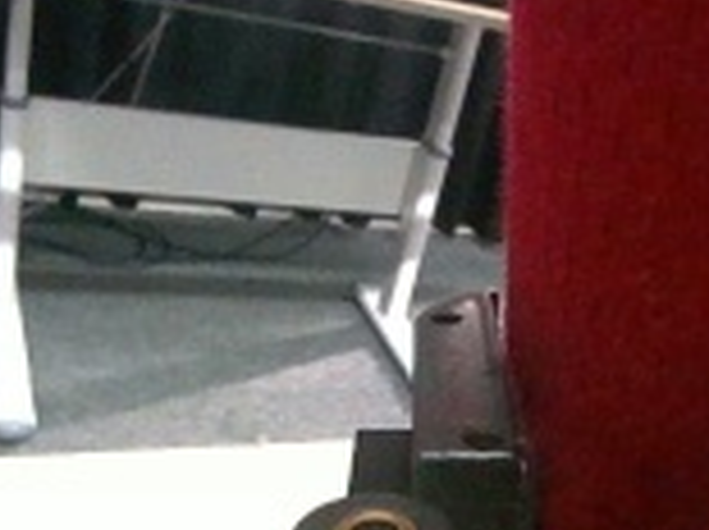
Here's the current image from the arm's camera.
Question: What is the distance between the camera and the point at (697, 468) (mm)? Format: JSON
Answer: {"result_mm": 60}

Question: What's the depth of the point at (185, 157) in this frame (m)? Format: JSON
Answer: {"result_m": 1.741}

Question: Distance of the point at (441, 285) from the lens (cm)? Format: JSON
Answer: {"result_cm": 219.4}

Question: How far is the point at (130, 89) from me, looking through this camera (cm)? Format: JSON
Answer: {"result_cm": 194.6}

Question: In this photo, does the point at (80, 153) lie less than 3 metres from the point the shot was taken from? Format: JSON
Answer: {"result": true}

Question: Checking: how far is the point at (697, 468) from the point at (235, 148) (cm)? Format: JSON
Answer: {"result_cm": 172.3}

